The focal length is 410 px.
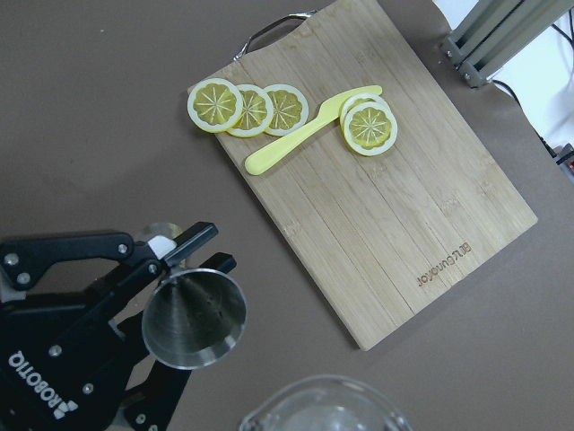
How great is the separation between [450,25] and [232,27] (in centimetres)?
25.5

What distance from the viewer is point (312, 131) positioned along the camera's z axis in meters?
0.434

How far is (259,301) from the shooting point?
0.428 m

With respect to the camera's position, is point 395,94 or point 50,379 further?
point 395,94

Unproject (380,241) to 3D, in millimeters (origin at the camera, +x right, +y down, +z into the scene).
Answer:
(96, 29, 430)

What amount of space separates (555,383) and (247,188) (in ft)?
1.277

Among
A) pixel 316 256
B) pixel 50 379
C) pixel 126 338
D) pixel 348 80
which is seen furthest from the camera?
pixel 348 80

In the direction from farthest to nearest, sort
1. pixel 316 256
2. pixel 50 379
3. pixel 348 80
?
pixel 348 80 > pixel 316 256 > pixel 50 379

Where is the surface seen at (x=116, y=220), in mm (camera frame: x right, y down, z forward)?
(-177, 6, 428)

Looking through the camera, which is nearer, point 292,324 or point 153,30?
point 292,324

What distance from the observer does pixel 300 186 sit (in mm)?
431

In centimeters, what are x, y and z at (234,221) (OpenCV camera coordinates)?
(-5.7, 0.8, 43.8)

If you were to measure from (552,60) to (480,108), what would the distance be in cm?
24.9

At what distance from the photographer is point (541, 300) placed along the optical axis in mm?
452

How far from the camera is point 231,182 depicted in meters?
0.444

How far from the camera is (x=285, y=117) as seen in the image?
1.430 ft

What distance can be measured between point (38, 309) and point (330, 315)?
296mm

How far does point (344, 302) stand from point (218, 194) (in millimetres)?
173

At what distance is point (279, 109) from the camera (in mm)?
436

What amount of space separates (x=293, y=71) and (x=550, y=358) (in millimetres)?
414

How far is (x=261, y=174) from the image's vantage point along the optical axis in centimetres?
43.0

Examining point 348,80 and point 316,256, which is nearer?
point 316,256

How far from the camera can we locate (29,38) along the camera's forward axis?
449mm
